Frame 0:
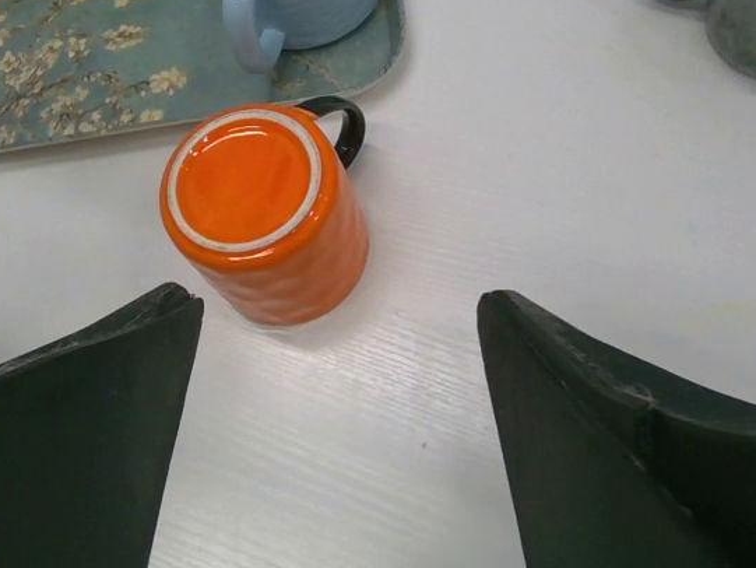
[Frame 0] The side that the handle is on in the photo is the left.
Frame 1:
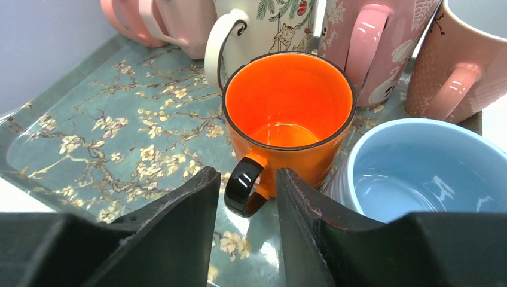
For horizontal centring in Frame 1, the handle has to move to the left.
